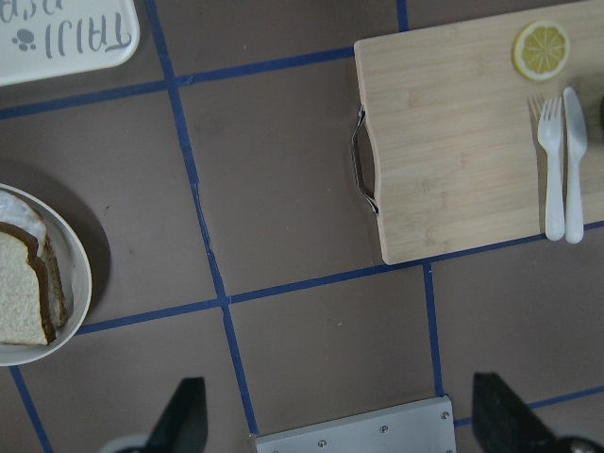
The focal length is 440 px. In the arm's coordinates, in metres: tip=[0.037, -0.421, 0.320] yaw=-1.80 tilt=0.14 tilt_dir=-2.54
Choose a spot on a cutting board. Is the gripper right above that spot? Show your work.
Cutting board: pixel (460, 159)
Going straight down, the gripper lands at: (285, 220)
Error right in the picture ≈ 0.186 m
Error up in the picture ≈ 0.062 m
Picture right, in the arm's axes = (cos(yaw), sin(yaw)) = (cos(-1.80), sin(-1.80)) = (-0.227, -0.974)
Picture up, in the arm's axes = (-sin(yaw), cos(yaw)) = (0.974, -0.227)
Move = error right * picture right + error up * picture up = 0.186 * (-0.227, -0.974) + 0.062 * (0.974, -0.227) = (0.018, -0.195) m
New position = tip + move = (0.037, -0.421) + (0.018, -0.195) = (0.055, -0.616) m
Length of the move = sqrt(0.018^2 + (-0.195)^2) = 0.196 m
Lined up (within 0.02 m)? 0.196 >= 0.02, so no
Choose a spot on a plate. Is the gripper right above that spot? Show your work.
Plate: pixel (74, 266)
Going straight down, the gripper lands at: (285, 220)
Error right in the picture ≈ -0.225 m
Error up in the picture ≈ -0.039 m
Picture right, in the arm's axes = (cos(yaw), sin(yaw)) = (cos(-1.80), sin(-1.80)) = (-0.227, -0.974)
Picture up, in the arm's axes = (-sin(yaw), cos(yaw)) = (0.974, -0.227)
Move = error right * picture right + error up * picture up = -0.225 * (-0.227, -0.974) + (-0.039) * (0.974, -0.227) = (0.013, 0.228) m
New position = tip + move = (0.037, -0.421) + (0.013, 0.228) = (0.050, -0.193) m
Length of the move = sqrt(0.013^2 + 0.228^2) = 0.228 m
Lined up (within 0.02 m)? 0.228 >= 0.02, so no
